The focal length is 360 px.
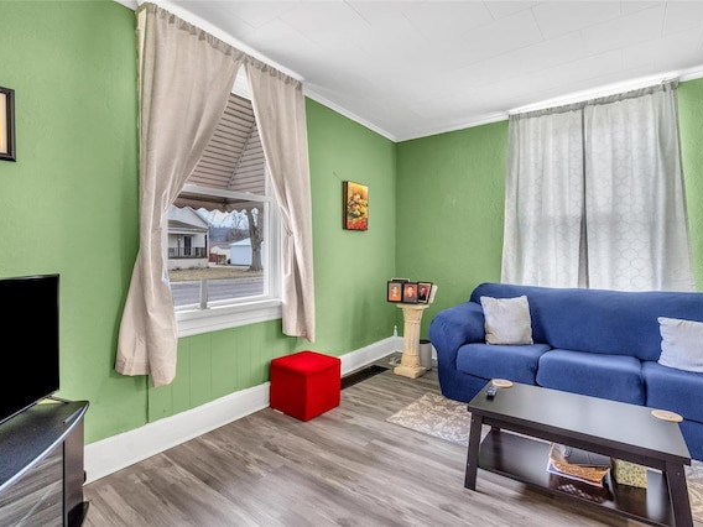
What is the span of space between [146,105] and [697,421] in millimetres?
3744

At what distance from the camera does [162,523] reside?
1654 mm

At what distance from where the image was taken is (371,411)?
112 inches

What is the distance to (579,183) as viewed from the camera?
3353 mm

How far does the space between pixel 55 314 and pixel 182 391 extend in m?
1.02

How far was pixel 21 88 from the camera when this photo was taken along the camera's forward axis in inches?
67.2

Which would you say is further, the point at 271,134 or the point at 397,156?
the point at 397,156

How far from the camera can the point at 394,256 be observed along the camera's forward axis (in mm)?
4625

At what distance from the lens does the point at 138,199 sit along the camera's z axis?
2143mm

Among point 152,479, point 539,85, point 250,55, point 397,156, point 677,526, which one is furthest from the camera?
point 397,156

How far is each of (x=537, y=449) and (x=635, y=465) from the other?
0.45 m

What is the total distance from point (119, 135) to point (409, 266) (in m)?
3.29

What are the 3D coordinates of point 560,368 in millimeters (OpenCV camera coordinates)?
(1495, 749, 2600)

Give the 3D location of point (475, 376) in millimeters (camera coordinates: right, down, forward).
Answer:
(1002, 912, 2922)

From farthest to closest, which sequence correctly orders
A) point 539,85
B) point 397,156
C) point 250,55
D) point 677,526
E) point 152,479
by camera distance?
point 397,156
point 539,85
point 250,55
point 152,479
point 677,526

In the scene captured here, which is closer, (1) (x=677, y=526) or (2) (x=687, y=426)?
(1) (x=677, y=526)

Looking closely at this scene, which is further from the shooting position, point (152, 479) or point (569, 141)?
point (569, 141)

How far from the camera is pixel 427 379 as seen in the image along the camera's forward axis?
358 centimetres

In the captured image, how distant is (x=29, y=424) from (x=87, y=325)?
63cm

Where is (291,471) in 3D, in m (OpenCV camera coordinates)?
(-0.34, 1.18, 2.05)

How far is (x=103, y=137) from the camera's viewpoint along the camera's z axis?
6.52 feet

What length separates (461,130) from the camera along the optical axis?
409 centimetres

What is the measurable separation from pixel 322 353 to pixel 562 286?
237cm
